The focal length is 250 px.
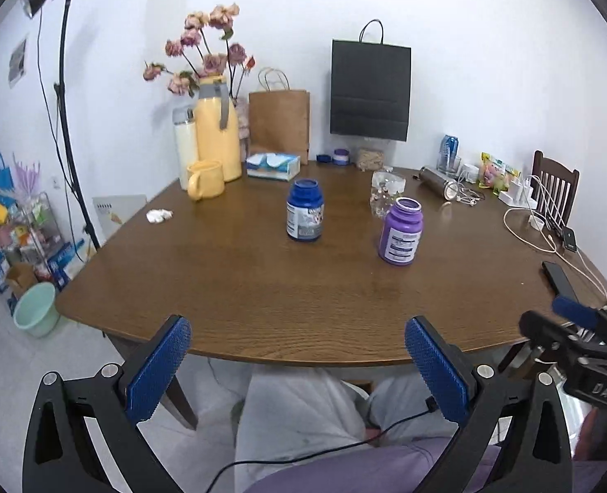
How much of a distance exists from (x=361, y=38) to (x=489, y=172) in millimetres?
692

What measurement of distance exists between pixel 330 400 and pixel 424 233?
365mm

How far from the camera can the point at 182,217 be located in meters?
0.50

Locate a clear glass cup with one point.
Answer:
(387, 192)

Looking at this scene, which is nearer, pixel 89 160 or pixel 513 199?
pixel 513 199

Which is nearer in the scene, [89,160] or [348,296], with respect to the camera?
[348,296]

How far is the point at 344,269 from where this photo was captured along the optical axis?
38.2 cm

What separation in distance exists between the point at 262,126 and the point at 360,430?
2.908 ft

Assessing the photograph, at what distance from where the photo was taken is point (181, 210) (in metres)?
0.53

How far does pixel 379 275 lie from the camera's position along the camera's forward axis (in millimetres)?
372

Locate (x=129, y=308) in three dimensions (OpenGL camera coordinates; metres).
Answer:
(-0.243, -0.088, -0.288)

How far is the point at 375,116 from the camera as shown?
68.4 centimetres

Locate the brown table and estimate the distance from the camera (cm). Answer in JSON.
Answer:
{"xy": [298, 310], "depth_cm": 31.1}

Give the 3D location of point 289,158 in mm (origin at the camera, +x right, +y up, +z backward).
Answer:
(-38, 249, -691)

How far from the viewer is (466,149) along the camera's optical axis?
2.700ft

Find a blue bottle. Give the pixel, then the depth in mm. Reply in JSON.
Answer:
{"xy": [305, 215], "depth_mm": 407}

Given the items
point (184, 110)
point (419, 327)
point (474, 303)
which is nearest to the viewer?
point (419, 327)

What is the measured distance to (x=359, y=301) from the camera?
1.069 ft

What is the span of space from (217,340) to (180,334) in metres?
0.20

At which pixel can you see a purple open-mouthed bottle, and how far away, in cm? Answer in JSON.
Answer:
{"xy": [401, 237], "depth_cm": 36.1}

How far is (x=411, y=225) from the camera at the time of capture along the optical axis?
35.2cm
